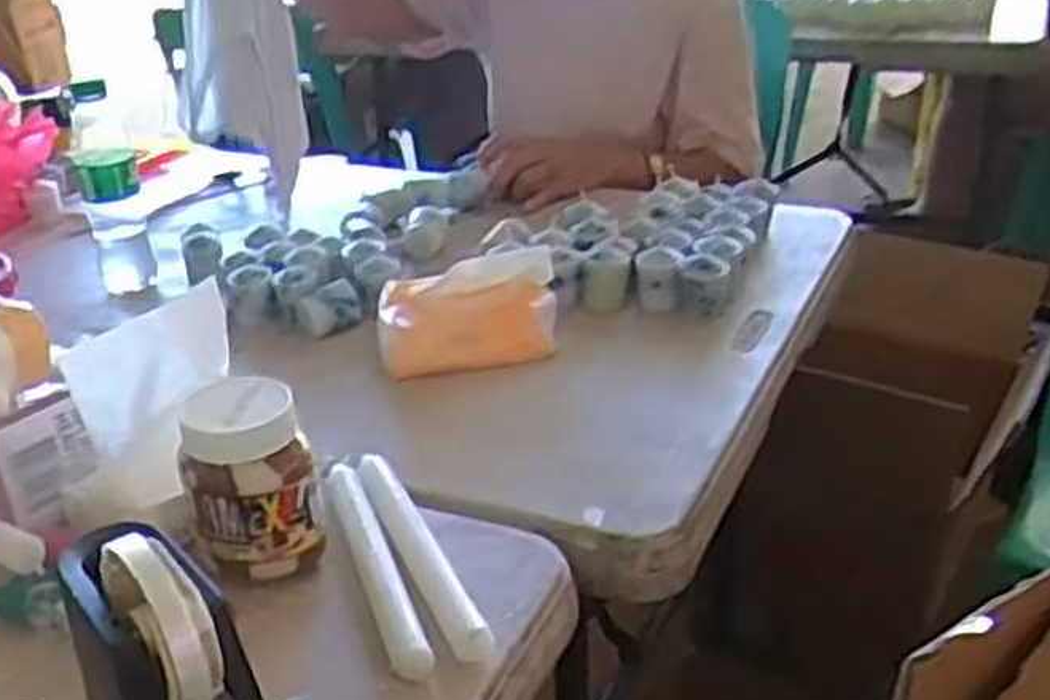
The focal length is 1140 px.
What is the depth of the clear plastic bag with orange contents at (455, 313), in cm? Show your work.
Edges: (377, 326), (556, 299)
Actual size ≈ 13.8 cm
Size in the image = √((556 - 377)² + (326 - 299)²) = 181 px
Depth = focal length × actual size / size in the image = 1140 × 13.8 / 181 = 86.9 cm
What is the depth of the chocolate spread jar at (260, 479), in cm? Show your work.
Edges: (220, 378), (277, 581)
Actual size ≈ 12.0 cm
Size in the image = √((277 - 220)² + (581 - 378)²) = 211 px
Depth = focal length × actual size / size in the image = 1140 × 12.0 / 211 = 64.8 cm
